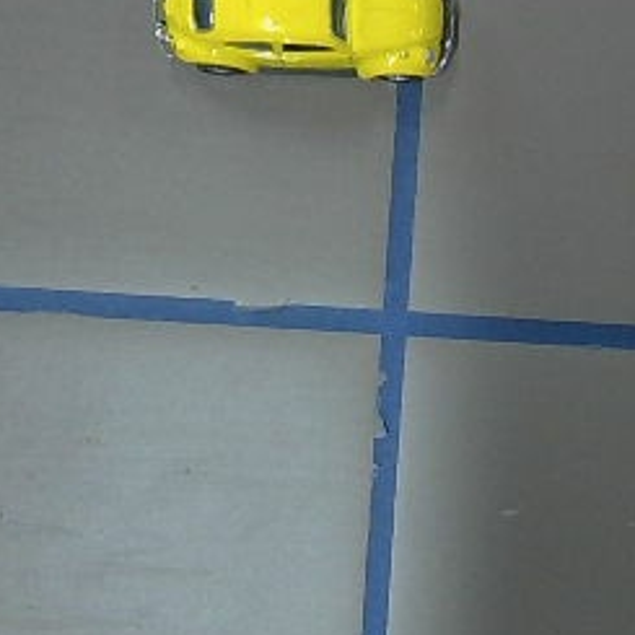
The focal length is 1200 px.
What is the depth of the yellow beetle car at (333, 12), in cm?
45.4
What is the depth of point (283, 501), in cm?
48.6
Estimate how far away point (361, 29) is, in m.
0.447
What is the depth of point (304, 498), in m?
0.486
